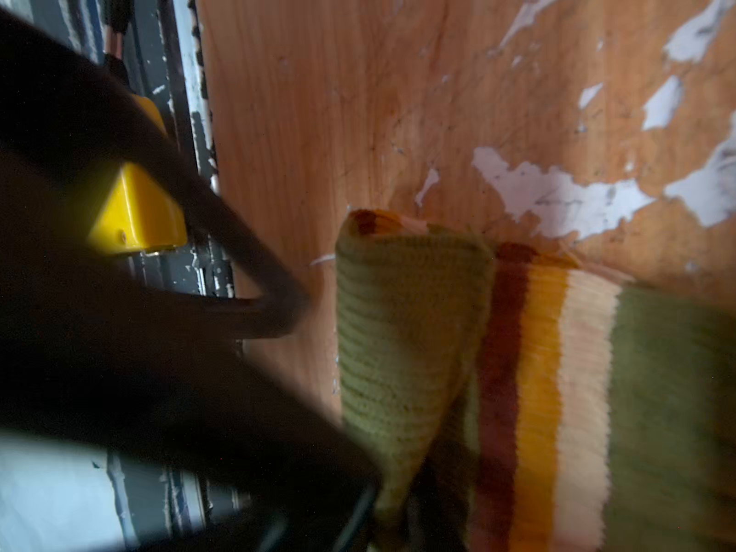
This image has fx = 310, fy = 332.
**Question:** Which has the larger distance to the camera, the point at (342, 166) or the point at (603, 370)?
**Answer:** the point at (342, 166)

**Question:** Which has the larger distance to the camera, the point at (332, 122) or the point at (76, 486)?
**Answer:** the point at (76, 486)

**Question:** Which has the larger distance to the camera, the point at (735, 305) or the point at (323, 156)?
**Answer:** the point at (323, 156)

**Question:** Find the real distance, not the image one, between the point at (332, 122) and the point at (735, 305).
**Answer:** 10.6 centimetres

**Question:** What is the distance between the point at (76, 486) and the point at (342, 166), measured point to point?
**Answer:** 29.6 centimetres

